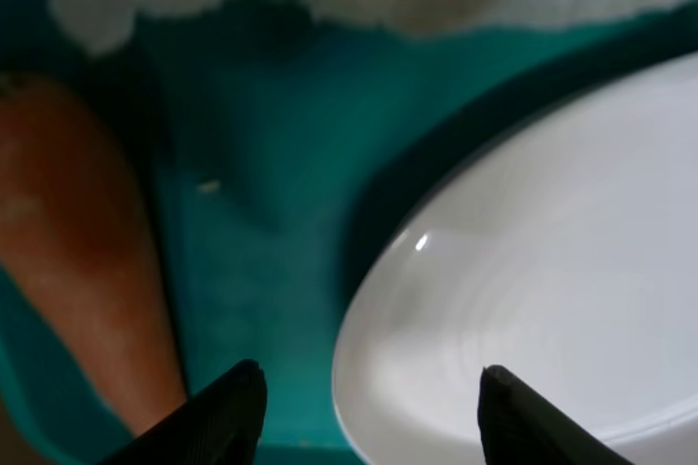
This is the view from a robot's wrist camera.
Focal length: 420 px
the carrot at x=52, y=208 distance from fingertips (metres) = 0.07
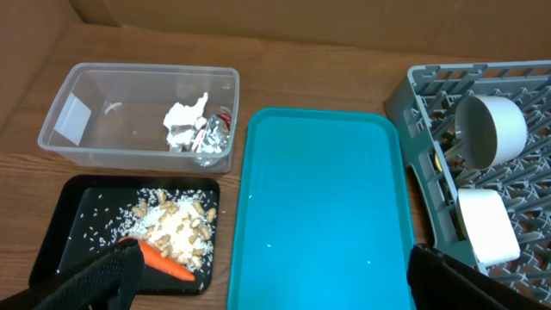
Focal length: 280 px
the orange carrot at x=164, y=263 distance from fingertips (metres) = 0.41
